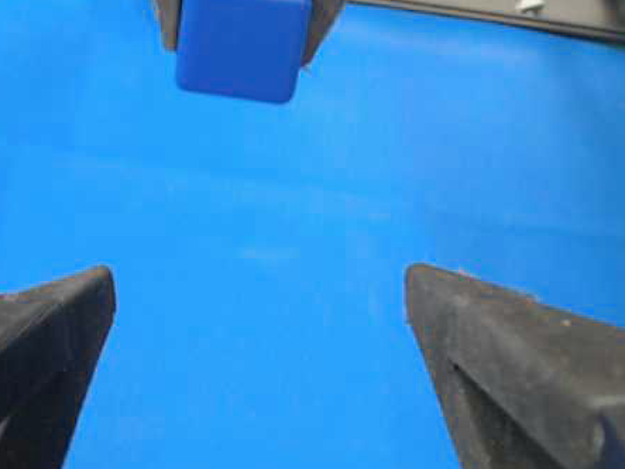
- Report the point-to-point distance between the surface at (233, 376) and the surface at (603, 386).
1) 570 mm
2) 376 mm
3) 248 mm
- 2)
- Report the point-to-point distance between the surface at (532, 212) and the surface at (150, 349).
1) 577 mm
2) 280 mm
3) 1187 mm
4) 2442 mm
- 2)
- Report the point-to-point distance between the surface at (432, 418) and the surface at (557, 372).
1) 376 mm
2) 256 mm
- 1)
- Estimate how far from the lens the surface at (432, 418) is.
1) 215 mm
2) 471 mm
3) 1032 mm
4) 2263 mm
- 2)
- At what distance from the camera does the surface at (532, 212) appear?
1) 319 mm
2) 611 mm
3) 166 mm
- 2)
